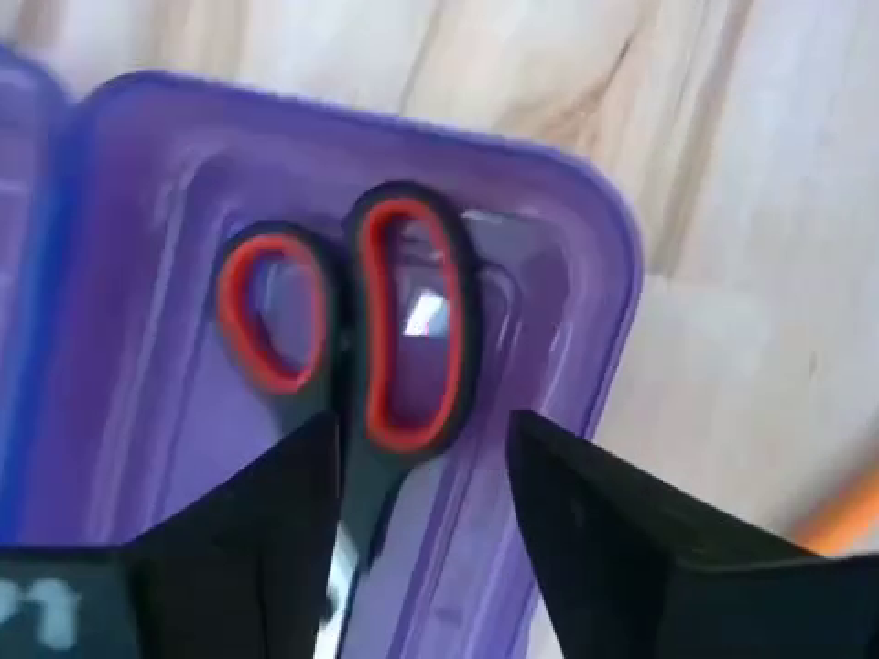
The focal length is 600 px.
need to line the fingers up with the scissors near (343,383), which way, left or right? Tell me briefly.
left
